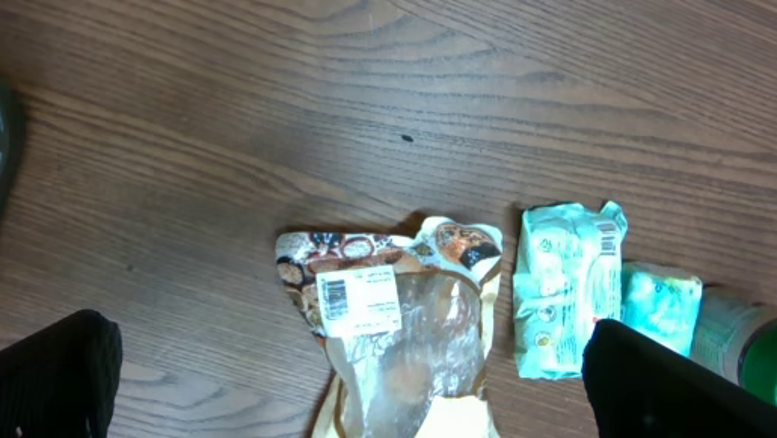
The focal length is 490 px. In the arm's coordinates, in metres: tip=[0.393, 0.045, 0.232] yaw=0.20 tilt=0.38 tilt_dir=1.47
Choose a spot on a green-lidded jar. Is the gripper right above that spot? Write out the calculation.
Green-lidded jar: pixel (761, 346)
Where the gripper would land: (307, 183)
Error right in the image ≈ 0.280 m
Error up in the image ≈ -0.095 m
Image right, in the arm's axes = (cos(yaw), sin(yaw)) = (cos(0.20), sin(0.20)) = (0.980, 0.199)
Image up, in the arm's axes = (-sin(yaw), cos(yaw)) = (-0.199, 0.980)
Move = error right × image right + error up × image up = 0.280 × (0.980, 0.199) + (-0.095) × (-0.199, 0.980) = (0.293, -0.037) m
Goal = tip + move = (0.393, 0.045) + (0.293, -0.037) = (0.686, 0.008) m
Distance to move = √(0.293² + (-0.037)²) = 0.295 m
Lined up (within 0.02 m)? 0.295 ≥ 0.02, so no
